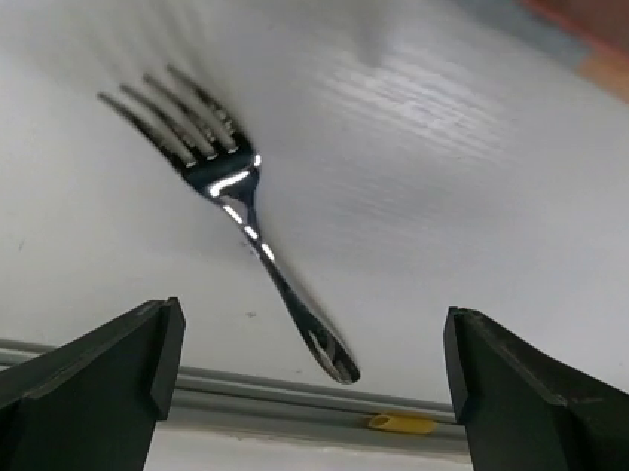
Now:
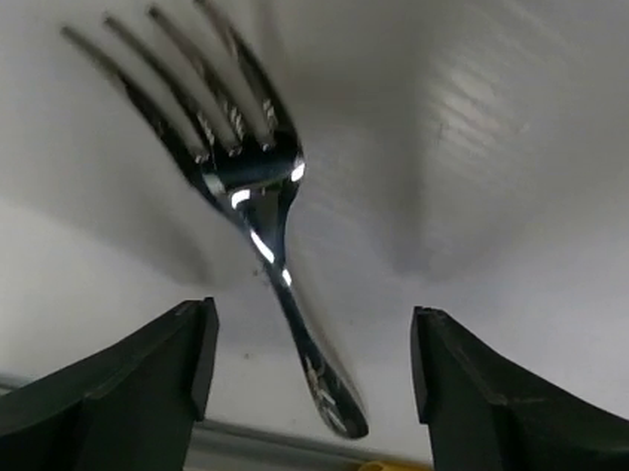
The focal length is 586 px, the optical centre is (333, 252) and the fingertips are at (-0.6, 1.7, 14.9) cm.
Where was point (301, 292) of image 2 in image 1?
[280, 257]
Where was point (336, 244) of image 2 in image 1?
[295, 215]
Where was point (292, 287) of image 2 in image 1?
[272, 257]
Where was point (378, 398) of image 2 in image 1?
[362, 345]
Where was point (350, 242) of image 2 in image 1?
[305, 212]
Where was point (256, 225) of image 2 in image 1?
[234, 206]
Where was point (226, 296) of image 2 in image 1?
[226, 266]
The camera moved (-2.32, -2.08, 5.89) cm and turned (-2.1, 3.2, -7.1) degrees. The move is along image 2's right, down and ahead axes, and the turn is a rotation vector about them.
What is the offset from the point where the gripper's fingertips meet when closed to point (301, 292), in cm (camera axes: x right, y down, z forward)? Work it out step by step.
Same point in image 1: (280, 257)
Lens distortion: small
Corrected for the turn = (280, 257) rotated by (2.1, -3.2, 7.1) degrees = (248, 227)
Disparity in y = 227 − 292 = -65 px
Pixels from centre = 227 − 252 = -25 px
Depth = (focal length × move down − pixels from centre × move ahead) ÷ disparity = (586 × (-2.08) − (-25) × 5.89) ÷ (-65) = (-1218.88 − (-147.25)) ÷ (-65) = -1071.63 ÷ (-65) = 16.5 cm
Right of the camera = (x − centre x) × depth ÷ focal length = (301 − 333) × 16.5 ÷ 586 = -0.9 cm
Down from the camera = (y − centre y) × depth ÷ focal length = (292 − 252) × 16.5 ÷ 586 = 1.1 cm
Offset = (right, down, depth) − fingertips = (-0.9, 1.1, 16.5) − (-0.6, 1.7, 14.9) = (-0.3, -0.6, 1.6) cm
Between the fingers? maybe
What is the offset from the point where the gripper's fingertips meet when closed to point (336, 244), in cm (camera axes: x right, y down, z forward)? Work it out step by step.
Same point in image 1: (295, 215)
Lens distortion: small
Corrected for the turn = (295, 215) rotated by (2.1, -3.2, 7.1) degrees = (268, 187)
Disparity in x = 268 − 336 = -68 px
Pixels from centre = 268 − 333 = -65 px
Depth = (focal length × move right − pixels from centre × move ahead) ÷ disparity = (586 × (-2.32) − (-65) × 5.89) ÷ (-68) = (-1359.52 − (-382.85)) ÷ (-68) = -976.67 ÷ (-68) = 14.4 cm
Right of the camera = (x − centre x) × depth ÷ focal length = (336 − 333) × 14.4 ÷ 586 = 0.1 cm
Down from the camera = (y − centre y) × depth ÷ focal length = (244 − 252) × 14.4 ÷ 586 = -0.2 cm
Offset = (right, down, depth) − fingertips = (0.1, -0.2, 14.4) − (-0.6, 1.7, 14.9) = (0.7, -1.9, -0.5) cm
Between the fingers? maybe
